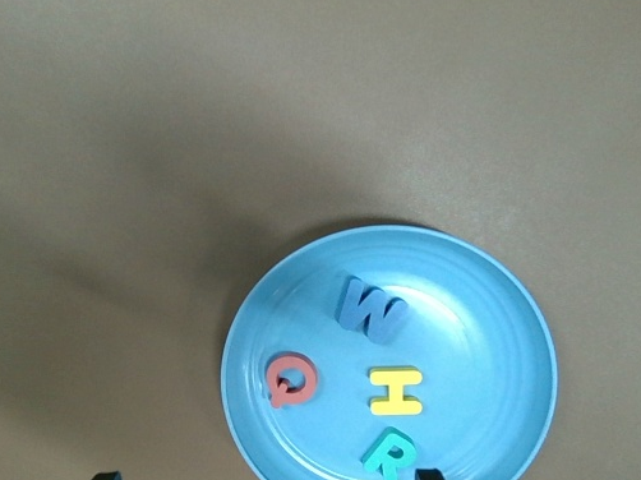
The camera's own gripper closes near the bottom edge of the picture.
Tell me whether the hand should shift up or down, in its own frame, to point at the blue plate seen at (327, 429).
down

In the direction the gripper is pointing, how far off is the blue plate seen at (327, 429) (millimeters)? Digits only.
155

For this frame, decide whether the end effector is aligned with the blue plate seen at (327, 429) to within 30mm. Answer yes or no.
no

